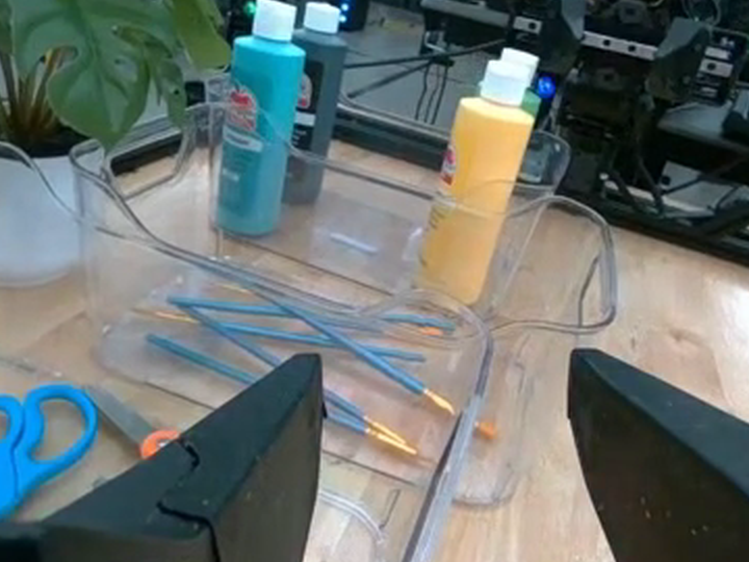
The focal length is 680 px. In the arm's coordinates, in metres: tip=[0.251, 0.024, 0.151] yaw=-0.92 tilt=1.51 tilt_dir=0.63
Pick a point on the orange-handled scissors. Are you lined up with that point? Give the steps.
Orange-handled scissors: at (130, 423)
Going straight down, the gripper lands: below the picture
Offset right in the picture ≈ -0.090 m
Offset up in the picture ≈ 0.155 m
Picture right, in the arm's axes = (cos(yaw), sin(yaw)) = (cos(-0.92), sin(-0.92)) = (0.606, -0.796)
Picture up, in the arm's axes = (-sin(yaw), cos(yaw)) = (0.796, 0.606)
Move = offset right * picture right + offset up * picture up = -0.090 * (0.606, -0.796) + 0.155 * (0.796, 0.606) = (0.069, 0.166) m
Goal = tip + move = (0.251, 0.024) + (0.069, 0.166) = (0.320, 0.190) m
Length of the move = sqrt(0.069^2 + 0.166^2) = 0.180 m
Lined up (within 0.02 m)? 0.180 >= 0.02, so no
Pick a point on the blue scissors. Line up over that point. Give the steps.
Blue scissors: at (5, 473)
Going straight down, the gripper lands: below the picture
Offset right in the picture ≈ -0.122 m
Offset up in the picture ≈ 0.107 m
Picture right, in the arm's axes = (cos(yaw), sin(yaw)) = (cos(-0.92), sin(-0.92)) = (0.606, -0.796)
Picture up, in the arm's axes = (-sin(yaw), cos(yaw)) = (0.796, 0.606)
Move = offset right * picture right + offset up * picture up = -0.122 * (0.606, -0.796) + 0.107 * (0.796, 0.606) = (0.011, 0.162) m
Goal = tip + move = (0.251, 0.024) + (0.011, 0.162) = (0.262, 0.186) m
Length of the move = sqrt(0.011^2 + 0.162^2) = 0.162 m
Lined up before moving (within 0.02 m)? 0.162 >= 0.02, so no
